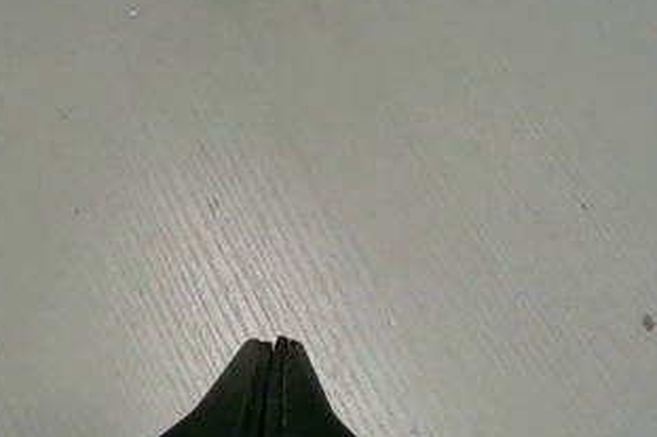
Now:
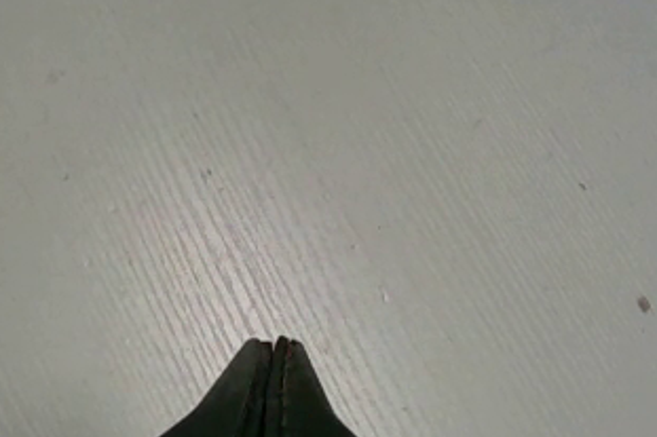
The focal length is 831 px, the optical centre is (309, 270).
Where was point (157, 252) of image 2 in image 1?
[167, 282]
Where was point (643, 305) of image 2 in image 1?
[647, 323]
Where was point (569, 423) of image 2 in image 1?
out of view
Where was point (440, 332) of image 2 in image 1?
[446, 355]
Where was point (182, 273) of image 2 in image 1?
[192, 303]
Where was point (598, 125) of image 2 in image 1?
[599, 146]
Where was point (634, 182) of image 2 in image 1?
[636, 201]
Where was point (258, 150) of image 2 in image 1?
[264, 180]
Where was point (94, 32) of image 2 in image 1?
[101, 69]
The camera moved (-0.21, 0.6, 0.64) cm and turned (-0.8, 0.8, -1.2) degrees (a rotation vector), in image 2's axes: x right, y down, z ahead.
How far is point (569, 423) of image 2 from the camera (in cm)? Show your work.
Match in image 1: out of view, so can't triangulate
Estimated depth ≈ 32.4 cm
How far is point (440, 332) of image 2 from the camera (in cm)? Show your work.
Match in image 1: (446, 355)
Lens distortion: small
Corrected for the turn = (446, 355) rotated by (0.8, -0.8, 1.2) degrees = (432, 346)
Disparity in y = 346 − 332 = 14 px
Pixels from centre = 346 − 270 = 76 px
Depth = (focal length × move down − pixels from centre × move ahead) ÷ disparity = (831 × 0.6 − 76 × 0.64) ÷ 14 = (498.6 − 48.64) ÷ 14 = 449.96 ÷ 14 = 32.1 cm
